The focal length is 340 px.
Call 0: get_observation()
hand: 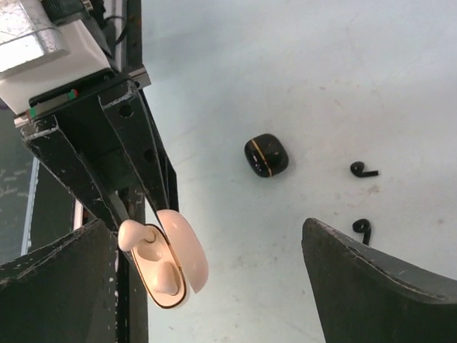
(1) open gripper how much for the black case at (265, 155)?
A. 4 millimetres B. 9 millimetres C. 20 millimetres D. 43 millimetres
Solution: D
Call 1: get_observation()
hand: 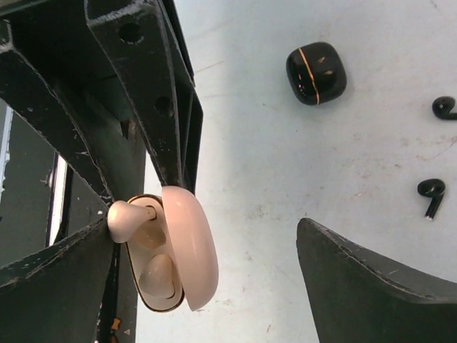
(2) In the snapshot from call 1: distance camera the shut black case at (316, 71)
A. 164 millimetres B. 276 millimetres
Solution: B
